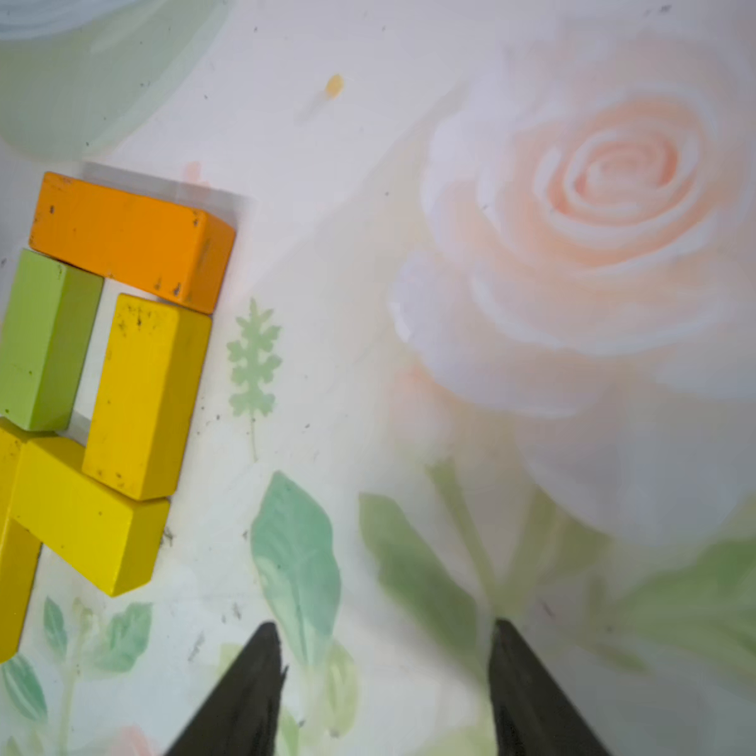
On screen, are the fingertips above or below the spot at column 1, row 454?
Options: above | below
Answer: below
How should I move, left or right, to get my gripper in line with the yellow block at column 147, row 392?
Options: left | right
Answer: left
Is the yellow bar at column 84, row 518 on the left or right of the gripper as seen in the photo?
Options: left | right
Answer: left
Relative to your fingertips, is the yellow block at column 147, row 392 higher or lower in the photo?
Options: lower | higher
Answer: higher
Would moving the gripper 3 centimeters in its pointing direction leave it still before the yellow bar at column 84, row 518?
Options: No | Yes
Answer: Yes
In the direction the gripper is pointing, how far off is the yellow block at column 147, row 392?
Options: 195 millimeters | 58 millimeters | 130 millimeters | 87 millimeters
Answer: 58 millimeters
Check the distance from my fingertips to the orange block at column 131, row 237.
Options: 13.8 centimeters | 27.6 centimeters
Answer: 13.8 centimeters
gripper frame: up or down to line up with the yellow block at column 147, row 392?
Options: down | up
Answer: up
